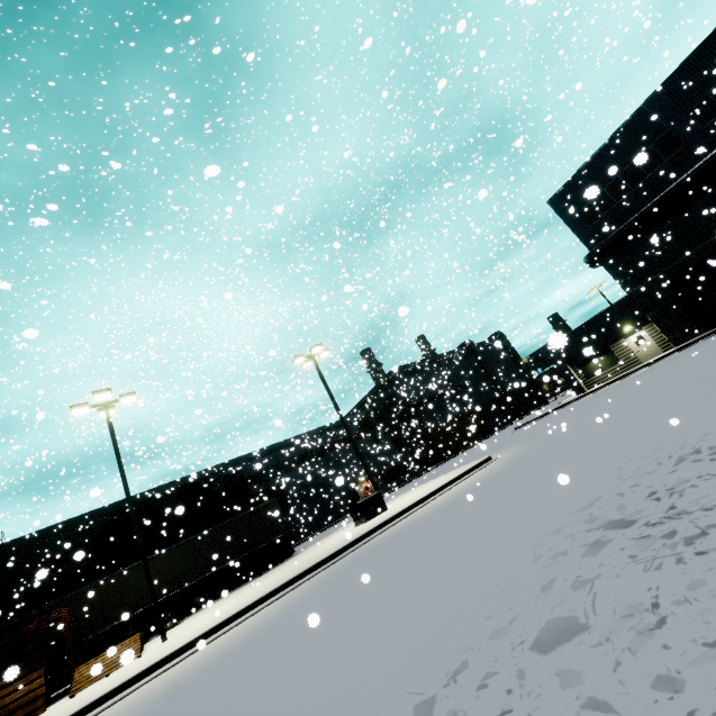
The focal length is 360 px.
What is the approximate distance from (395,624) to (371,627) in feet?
1.66

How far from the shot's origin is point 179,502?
86.6 ft

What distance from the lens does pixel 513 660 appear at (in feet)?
8.63

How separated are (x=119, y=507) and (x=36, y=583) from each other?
2696cm

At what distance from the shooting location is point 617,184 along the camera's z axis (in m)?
26.7

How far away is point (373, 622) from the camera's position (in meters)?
4.88

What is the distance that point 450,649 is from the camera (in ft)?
10.6

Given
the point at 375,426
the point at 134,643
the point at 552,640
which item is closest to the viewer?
the point at 552,640

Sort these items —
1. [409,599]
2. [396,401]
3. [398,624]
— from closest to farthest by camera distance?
[398,624]
[409,599]
[396,401]

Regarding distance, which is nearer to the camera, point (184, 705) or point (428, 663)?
point (428, 663)

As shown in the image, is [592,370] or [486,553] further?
[592,370]

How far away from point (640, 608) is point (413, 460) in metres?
49.1

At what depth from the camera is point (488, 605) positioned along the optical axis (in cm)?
364

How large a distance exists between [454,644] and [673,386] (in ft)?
39.7

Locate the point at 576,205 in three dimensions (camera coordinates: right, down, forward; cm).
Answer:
(1761, -1228, 2900)

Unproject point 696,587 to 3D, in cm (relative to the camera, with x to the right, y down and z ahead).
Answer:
(225, 153, 239)

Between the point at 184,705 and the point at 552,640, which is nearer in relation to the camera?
the point at 552,640

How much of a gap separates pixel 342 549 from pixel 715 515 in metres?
11.7

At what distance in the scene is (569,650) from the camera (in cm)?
242

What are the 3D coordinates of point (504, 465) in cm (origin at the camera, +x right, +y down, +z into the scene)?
(561, 416, 1378)

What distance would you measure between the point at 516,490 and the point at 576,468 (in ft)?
4.70

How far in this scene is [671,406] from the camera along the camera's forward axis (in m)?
8.43

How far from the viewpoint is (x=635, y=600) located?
2568 mm
